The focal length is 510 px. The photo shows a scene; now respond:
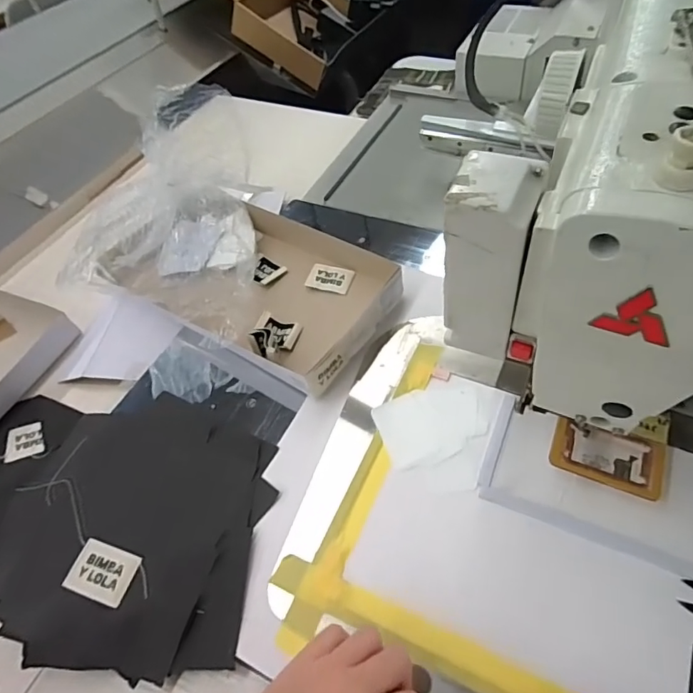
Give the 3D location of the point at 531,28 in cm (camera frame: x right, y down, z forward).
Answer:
(29.7, -50.9, 76.2)

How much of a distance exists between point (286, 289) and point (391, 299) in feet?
0.41

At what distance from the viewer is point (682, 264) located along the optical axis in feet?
0.70

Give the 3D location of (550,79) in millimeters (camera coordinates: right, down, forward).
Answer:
(162, -212, 378)

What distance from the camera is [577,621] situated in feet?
1.16

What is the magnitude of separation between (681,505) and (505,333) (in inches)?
8.43

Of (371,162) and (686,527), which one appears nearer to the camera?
(686,527)

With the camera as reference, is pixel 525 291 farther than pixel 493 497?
No

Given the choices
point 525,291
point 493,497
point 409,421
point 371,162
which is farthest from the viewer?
point 371,162

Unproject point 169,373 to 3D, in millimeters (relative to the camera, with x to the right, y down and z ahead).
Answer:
(-203, 30, 602)

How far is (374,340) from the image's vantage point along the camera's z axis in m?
0.50

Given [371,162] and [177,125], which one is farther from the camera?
[371,162]

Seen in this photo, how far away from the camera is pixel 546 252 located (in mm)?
246

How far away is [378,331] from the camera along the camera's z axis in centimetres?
50.4

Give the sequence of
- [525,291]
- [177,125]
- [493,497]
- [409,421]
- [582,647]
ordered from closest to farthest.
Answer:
[525,291], [582,647], [493,497], [409,421], [177,125]

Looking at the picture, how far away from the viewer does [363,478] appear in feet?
1.40

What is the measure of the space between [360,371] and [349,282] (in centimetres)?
11.3

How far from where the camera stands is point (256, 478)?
17.23 inches

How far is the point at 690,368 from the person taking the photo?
25.6 centimetres

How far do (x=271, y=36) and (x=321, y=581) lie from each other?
1.27 m

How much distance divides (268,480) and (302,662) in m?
0.15

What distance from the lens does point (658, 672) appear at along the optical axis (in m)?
0.33

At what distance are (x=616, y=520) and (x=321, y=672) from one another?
0.24 metres
